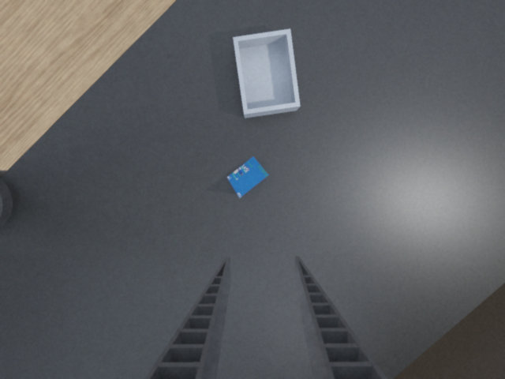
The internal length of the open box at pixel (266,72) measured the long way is 8.6 cm.
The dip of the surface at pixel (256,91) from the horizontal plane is 0 deg.
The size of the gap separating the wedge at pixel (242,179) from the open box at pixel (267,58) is 5.5 cm.
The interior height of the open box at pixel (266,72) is 2.5 cm.
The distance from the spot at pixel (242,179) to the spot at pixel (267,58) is 16.9 cm.
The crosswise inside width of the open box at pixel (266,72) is 6.3 cm.
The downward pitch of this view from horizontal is 85 deg.
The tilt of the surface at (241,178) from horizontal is 53 deg.
